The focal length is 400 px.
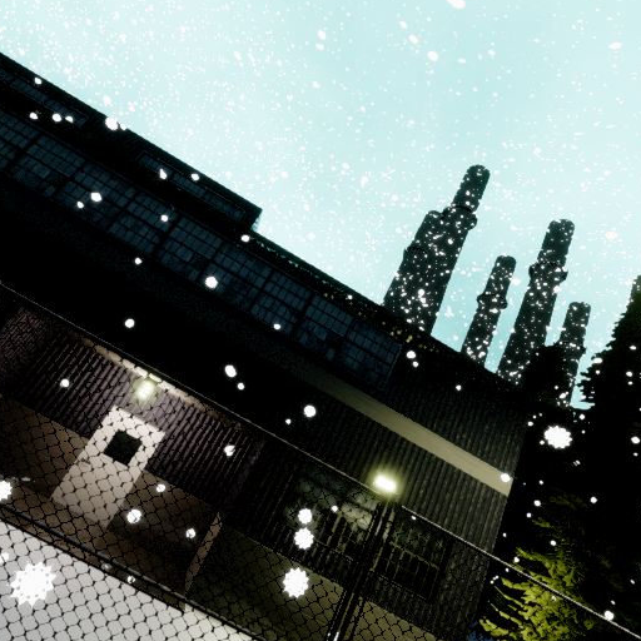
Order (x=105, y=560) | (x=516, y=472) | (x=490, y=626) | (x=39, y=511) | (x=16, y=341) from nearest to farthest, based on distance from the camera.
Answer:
(x=105, y=560) → (x=39, y=511) → (x=16, y=341) → (x=490, y=626) → (x=516, y=472)

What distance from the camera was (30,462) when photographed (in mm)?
9149

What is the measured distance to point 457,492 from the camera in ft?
31.9

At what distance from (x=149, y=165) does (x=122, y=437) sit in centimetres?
905

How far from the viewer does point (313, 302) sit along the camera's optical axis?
1037cm

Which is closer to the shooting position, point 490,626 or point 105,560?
point 105,560

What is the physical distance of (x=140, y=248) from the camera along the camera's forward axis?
9557mm

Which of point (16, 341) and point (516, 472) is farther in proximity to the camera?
point (516, 472)

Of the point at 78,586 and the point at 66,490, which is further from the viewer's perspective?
the point at 66,490

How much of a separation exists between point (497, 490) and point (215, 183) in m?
12.6

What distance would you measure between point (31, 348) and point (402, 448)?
370 inches

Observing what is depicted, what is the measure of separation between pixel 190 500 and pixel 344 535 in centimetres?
395

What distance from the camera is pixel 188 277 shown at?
9.66 m

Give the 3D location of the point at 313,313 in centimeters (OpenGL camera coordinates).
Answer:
(-21, 17, -1027)

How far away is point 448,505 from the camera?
956 centimetres

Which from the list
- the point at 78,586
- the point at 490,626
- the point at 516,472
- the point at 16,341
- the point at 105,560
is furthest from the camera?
the point at 516,472

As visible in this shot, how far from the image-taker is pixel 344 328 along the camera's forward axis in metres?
10.4

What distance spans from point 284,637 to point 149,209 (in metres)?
10.0

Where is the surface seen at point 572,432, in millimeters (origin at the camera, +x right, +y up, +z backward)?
(12144, -5446, -19749)

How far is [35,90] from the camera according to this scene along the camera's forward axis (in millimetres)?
13274

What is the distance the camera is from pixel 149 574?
7.89 m

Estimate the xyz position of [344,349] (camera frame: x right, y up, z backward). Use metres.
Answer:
(0.59, -0.76, -10.20)

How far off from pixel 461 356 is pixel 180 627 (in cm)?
850
